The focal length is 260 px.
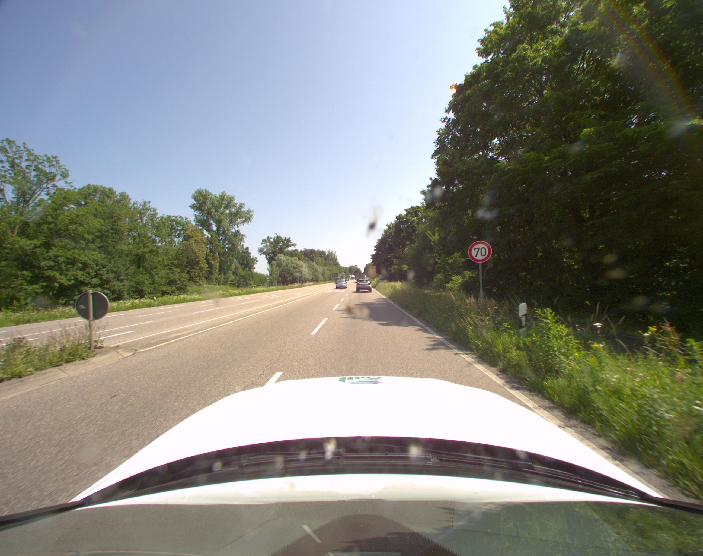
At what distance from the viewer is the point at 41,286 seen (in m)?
25.2

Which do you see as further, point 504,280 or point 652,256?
point 504,280

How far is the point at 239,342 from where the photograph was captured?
6.73 meters

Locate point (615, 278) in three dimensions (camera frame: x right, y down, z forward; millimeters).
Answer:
(10019, 95, 10177)

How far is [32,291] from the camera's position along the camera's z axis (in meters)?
24.0

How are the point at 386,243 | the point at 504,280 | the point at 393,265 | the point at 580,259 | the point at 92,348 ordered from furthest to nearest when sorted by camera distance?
the point at 386,243, the point at 393,265, the point at 504,280, the point at 580,259, the point at 92,348

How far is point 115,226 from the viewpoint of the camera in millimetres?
34254

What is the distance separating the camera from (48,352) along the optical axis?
461 centimetres

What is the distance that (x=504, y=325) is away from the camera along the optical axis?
217 inches

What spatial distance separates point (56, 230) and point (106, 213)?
8187 millimetres

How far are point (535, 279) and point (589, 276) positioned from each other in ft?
8.39

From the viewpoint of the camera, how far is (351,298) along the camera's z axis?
2157 centimetres

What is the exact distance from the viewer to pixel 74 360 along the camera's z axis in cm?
472

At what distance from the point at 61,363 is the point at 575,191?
11.0m

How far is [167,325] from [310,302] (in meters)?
9.25

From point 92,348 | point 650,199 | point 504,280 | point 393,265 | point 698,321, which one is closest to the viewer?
point 92,348

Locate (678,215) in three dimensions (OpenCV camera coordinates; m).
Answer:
(7.54, -1.41, 6.15)

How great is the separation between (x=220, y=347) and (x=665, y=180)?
11329 millimetres

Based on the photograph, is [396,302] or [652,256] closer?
[652,256]

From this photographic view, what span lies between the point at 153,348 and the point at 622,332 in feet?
42.1

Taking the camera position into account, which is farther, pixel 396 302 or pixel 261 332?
pixel 396 302

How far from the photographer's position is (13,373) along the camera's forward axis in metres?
3.98

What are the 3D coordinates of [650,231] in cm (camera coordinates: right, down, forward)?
(808, -122, 722)
